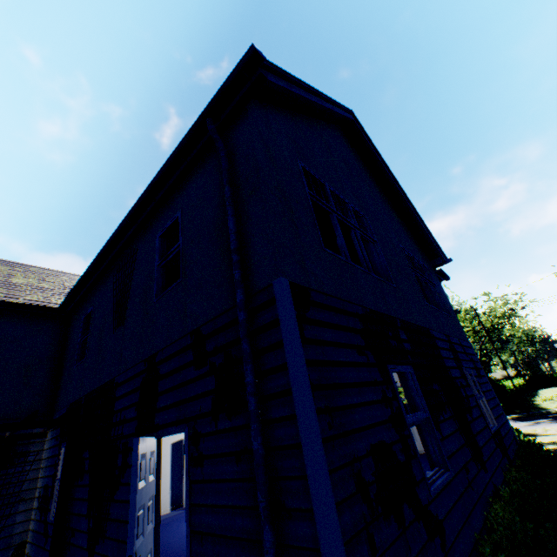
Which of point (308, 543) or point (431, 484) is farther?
point (431, 484)

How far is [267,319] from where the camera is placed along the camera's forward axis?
10.2 ft

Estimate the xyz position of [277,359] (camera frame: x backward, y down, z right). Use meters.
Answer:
(-2.88, 0.83, -0.01)

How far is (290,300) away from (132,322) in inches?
169

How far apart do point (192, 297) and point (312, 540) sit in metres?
3.23

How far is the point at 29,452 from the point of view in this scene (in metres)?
8.00

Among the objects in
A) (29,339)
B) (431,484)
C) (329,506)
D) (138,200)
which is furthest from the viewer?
(29,339)

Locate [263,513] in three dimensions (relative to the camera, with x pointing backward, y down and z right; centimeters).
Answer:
(-241, 203, -13)

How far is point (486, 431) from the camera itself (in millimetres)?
6613

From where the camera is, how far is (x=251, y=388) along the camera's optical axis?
9.41 feet

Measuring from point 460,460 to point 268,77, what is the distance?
6941 millimetres

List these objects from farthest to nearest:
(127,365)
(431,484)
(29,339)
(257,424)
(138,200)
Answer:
(29,339)
(138,200)
(127,365)
(431,484)
(257,424)

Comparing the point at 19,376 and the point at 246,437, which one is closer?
the point at 246,437

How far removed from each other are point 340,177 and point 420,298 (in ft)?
12.8

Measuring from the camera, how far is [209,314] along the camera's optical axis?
393 centimetres

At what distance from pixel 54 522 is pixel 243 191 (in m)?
7.70

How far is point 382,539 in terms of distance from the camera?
2.49 m

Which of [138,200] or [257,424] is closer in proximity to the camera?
[257,424]

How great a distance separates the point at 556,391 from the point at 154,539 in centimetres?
6207

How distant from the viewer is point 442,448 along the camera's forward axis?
4270 millimetres

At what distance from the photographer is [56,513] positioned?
579 centimetres

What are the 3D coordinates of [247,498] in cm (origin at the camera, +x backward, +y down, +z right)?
(-272, 215, -30)

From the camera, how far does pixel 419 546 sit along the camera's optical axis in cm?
282
